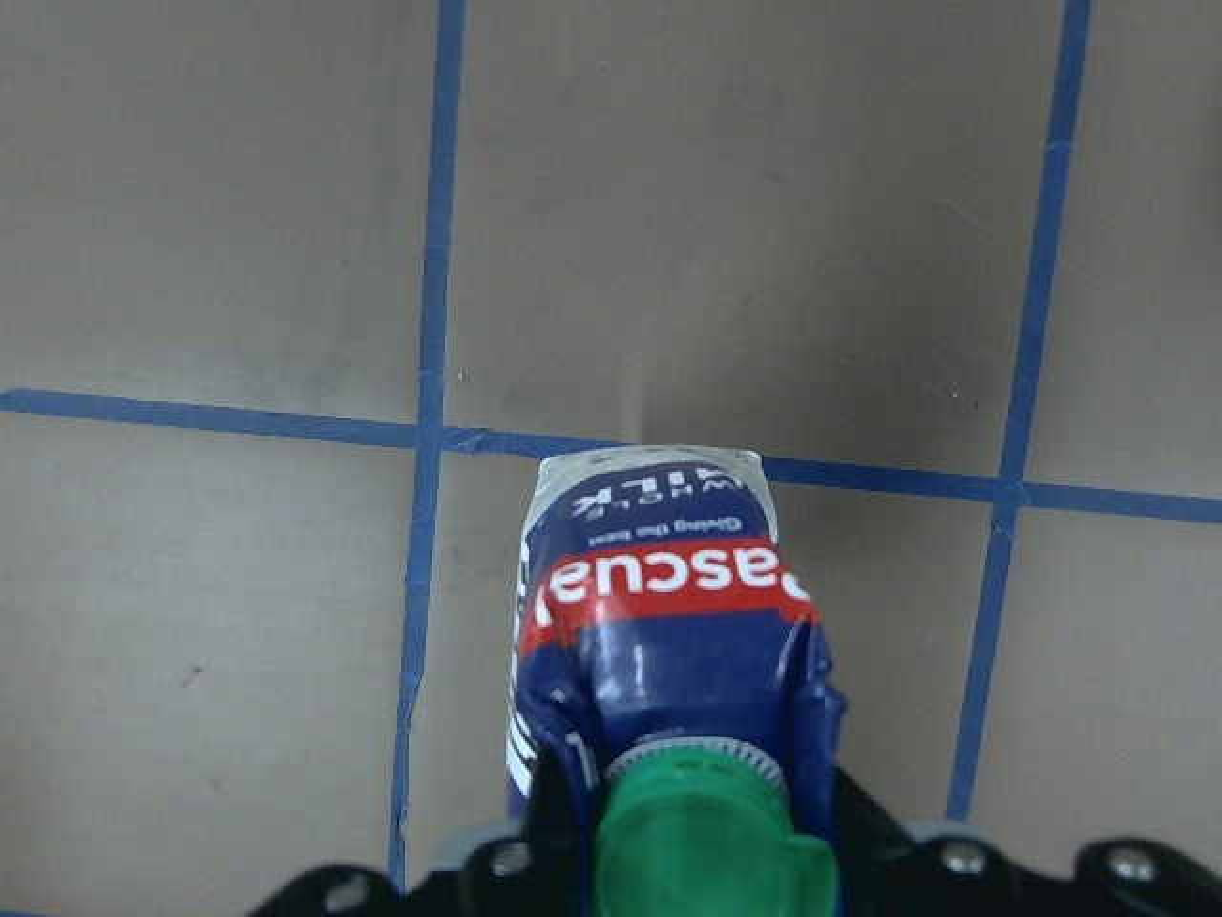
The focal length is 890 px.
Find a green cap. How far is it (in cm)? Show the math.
Position in the image: (694, 839)
Endpoints: (596, 831), (793, 831)
Apparent size = 793 - 596 = 197 px
Physical size ~ 2.7 cm
Distance = focal length * physical size / apparent size = 890 * 2.7 / 197 = 12.2 cm
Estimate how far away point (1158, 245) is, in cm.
34.6
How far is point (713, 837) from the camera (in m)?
0.120
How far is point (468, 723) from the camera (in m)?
0.381
